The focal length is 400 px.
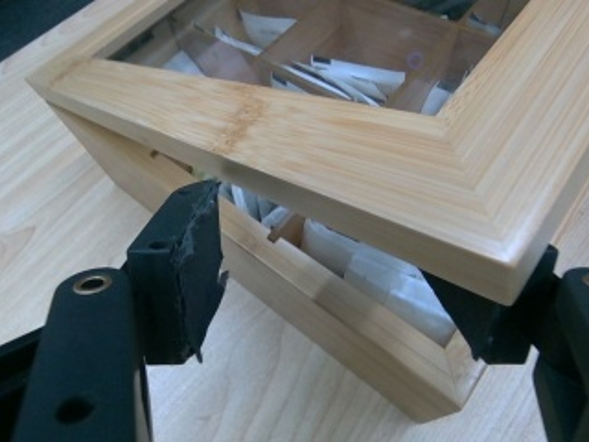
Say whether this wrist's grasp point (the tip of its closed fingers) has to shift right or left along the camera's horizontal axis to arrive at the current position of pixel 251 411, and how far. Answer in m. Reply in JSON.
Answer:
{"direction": "left", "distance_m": 0.030}

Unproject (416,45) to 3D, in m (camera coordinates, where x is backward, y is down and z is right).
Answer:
(-0.208, -0.092, 0.064)

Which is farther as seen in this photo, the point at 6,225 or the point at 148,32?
the point at 6,225

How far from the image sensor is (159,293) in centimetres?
7.9

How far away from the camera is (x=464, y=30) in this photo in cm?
18.7

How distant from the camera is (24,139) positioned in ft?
0.973

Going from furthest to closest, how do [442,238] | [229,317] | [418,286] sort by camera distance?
[229,317], [418,286], [442,238]

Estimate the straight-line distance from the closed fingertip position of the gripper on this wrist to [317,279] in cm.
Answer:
2.7

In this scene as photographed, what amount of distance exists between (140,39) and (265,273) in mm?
158

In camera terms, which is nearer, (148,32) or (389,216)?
(389,216)

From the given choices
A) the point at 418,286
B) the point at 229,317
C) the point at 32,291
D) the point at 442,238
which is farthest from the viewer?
the point at 32,291

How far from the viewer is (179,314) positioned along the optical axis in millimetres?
80

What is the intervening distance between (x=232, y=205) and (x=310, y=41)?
0.381 ft

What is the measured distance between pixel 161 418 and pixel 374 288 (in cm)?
12.8

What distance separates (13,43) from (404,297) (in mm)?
1937

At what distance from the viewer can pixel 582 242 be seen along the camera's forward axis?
209 millimetres

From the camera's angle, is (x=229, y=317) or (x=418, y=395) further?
(x=229, y=317)

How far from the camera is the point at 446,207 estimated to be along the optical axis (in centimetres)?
7.1

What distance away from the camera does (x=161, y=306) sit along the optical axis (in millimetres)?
79

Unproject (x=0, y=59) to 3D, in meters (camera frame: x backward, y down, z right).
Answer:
(-1.486, -0.609, -1.110)

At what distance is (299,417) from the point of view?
18.3 centimetres

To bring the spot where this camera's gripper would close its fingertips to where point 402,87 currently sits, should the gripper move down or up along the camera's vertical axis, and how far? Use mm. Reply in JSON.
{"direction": "up", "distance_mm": 65}

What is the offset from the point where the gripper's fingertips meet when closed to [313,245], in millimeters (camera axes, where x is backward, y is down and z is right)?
(-34, 3, -3)

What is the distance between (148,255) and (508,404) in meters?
0.176

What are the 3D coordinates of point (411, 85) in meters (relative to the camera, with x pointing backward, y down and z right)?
(-0.178, -0.060, 0.052)

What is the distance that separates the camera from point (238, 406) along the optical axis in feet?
0.617

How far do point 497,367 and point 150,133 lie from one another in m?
0.181
